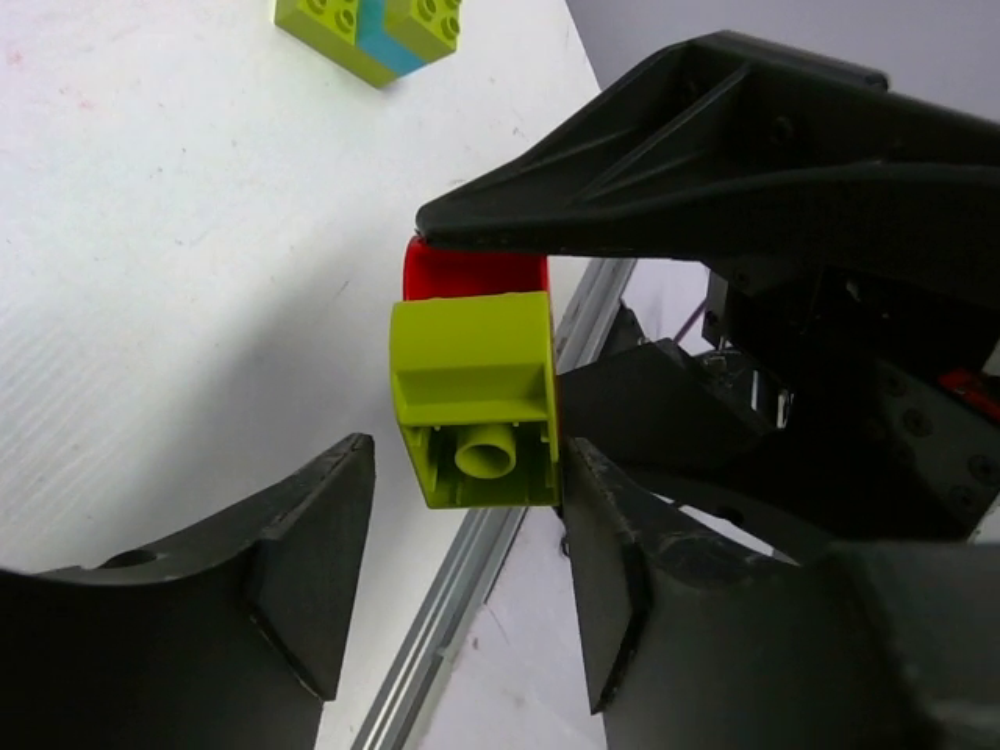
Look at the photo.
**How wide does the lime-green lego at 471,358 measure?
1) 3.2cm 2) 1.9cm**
1

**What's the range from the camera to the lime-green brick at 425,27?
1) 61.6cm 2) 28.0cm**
2

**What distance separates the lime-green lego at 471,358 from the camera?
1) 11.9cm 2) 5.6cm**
1

